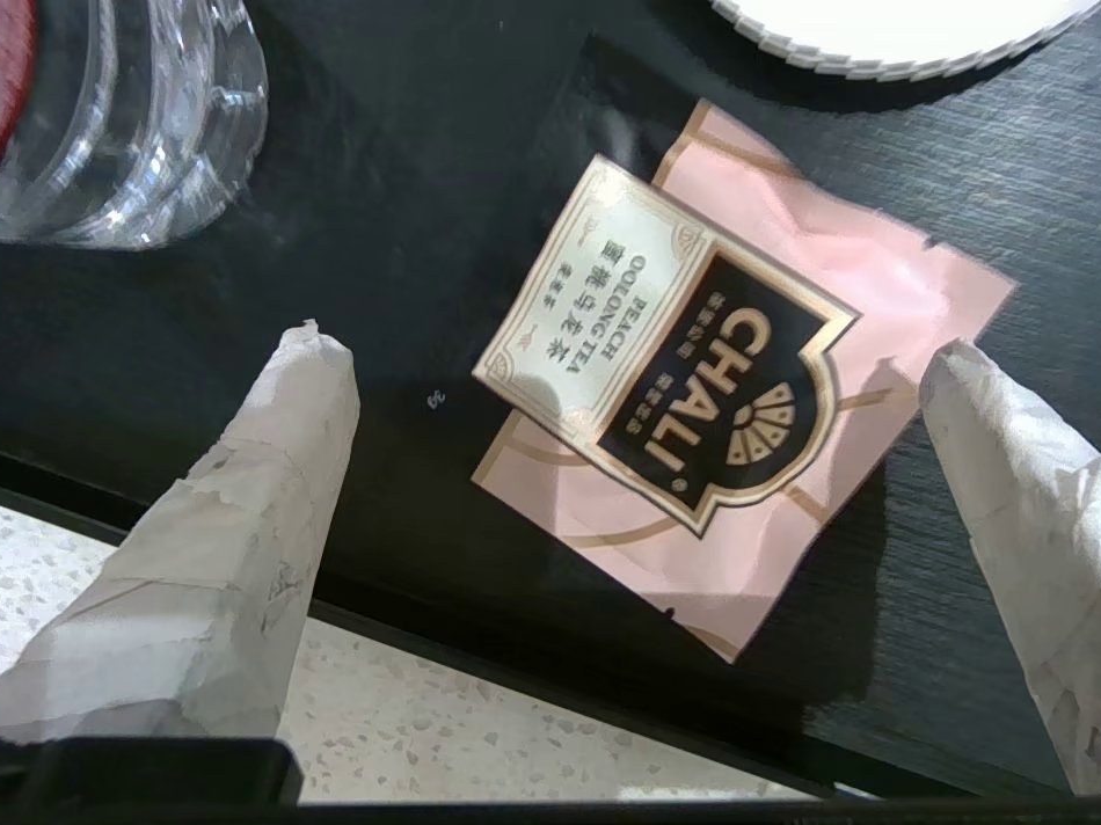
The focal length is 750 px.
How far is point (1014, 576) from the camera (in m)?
0.095
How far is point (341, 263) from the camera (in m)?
0.154
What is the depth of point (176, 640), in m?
0.066
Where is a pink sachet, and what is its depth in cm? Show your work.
Location: (698, 432)
Edges: (574, 549), (826, 193)
Size in pixels = √((826 - 574)² + (549 - 193)²) = 436 px
Actual size ≈ 8.5 cm
Depth = focal length · actual size / size in pixels = 750 · 8.5 / 436 = 14.6 cm
